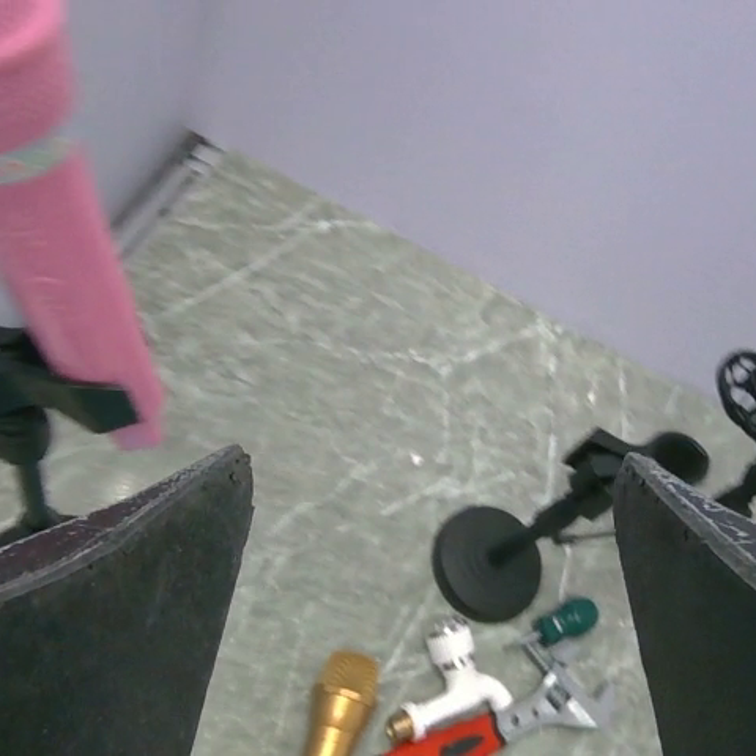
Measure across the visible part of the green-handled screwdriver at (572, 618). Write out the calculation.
True span ≈ 6.7 cm
Opposite edges: (533, 642), (595, 605)
Span in the image = √((595 - 533)² + (642 - 605)²) = 72 px
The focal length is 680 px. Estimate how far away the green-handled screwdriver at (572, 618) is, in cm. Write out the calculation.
Distance from the camera = focal length × true span / span in the image = 680 × 6.7 / 72 = 63.3 cm
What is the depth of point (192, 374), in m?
0.612
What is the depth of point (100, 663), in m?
0.087
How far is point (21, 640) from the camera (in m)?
0.071
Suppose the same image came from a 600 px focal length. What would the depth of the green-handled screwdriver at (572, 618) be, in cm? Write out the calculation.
Distance from the camera = focal length × true span / span in the image = 600 × 6.7 / 72 = 55.8 cm
